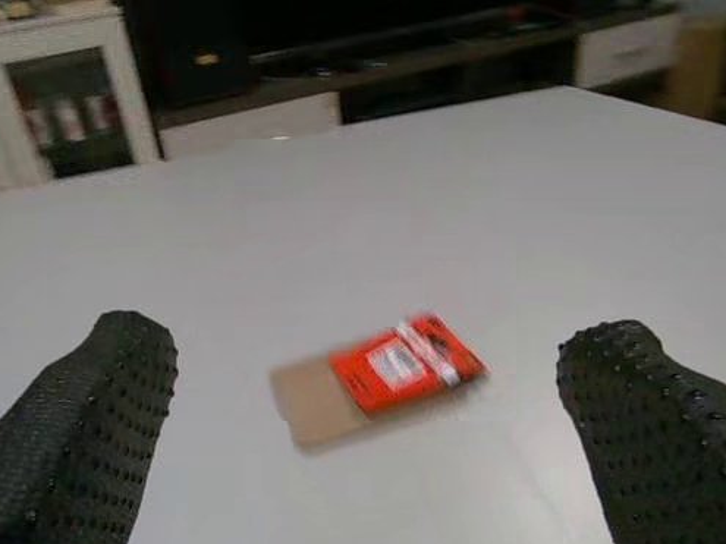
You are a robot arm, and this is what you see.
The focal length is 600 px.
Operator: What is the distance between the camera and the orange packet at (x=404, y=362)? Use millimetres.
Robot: 273 millimetres
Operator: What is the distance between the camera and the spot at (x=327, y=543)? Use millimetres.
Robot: 198 millimetres
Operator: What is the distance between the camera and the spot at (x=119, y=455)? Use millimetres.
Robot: 72 millimetres
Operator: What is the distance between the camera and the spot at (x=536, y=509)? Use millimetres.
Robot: 201 millimetres
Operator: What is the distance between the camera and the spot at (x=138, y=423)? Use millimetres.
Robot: 78 millimetres
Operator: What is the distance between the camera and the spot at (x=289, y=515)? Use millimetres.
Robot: 209 millimetres
